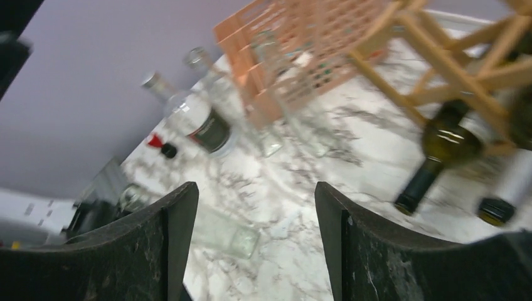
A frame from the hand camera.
Relative to the end effector, the wine bottle near (192, 118) falls on the left.
The wine bottle near (192, 118) lies ahead of the gripper tips, along the gripper axis, by 30 centimeters.
Ignoring sideways offset, the organizer near (318, 26) is ahead of the fingertips along the gripper's pointing direction by 37 centimeters.
The organizer near (318, 26) lies to the gripper's right.
